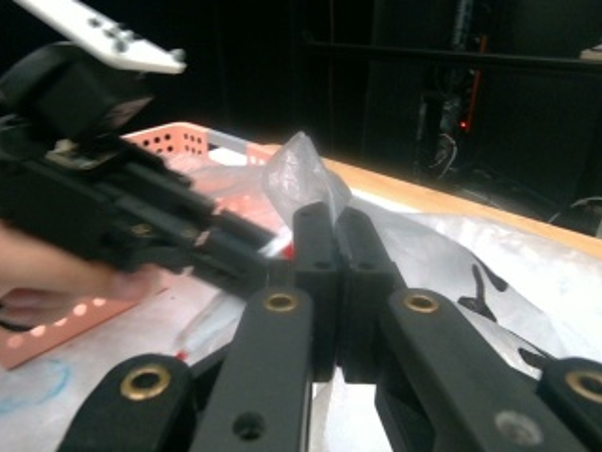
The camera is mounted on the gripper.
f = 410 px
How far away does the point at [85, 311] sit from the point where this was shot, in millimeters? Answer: About 309 millimeters.
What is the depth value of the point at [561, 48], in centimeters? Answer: About 160.1 centimeters.
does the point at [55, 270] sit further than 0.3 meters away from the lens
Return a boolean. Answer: False
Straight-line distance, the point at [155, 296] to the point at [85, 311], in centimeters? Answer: About 5.7 centimeters.
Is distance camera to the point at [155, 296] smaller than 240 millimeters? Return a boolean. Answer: False
